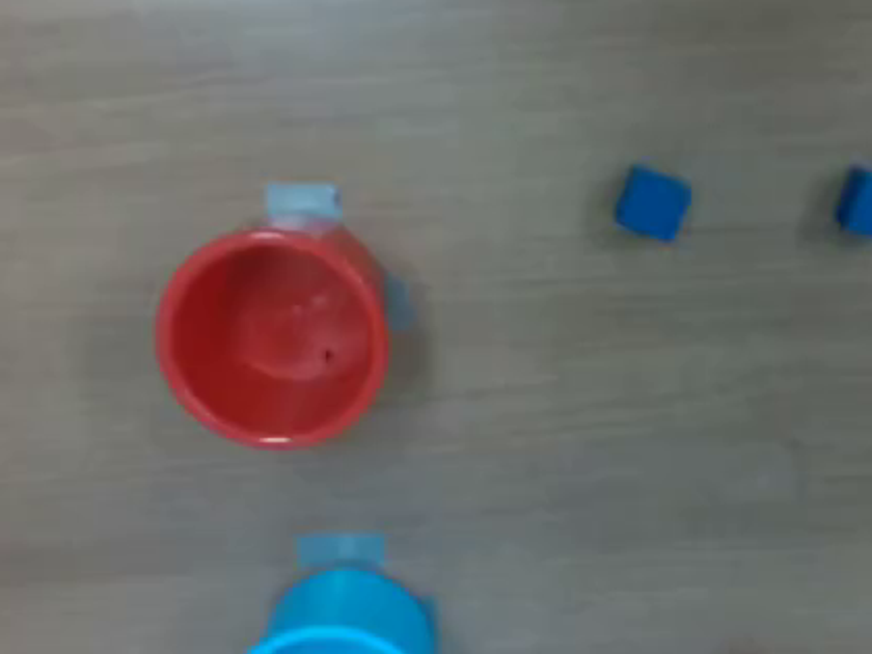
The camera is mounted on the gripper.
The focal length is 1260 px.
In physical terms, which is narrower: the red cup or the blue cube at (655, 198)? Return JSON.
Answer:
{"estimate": "blue cube"}
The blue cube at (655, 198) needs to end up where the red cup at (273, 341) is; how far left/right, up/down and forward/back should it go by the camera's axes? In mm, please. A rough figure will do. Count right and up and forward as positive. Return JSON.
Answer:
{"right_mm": -173, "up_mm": -63, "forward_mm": 42}
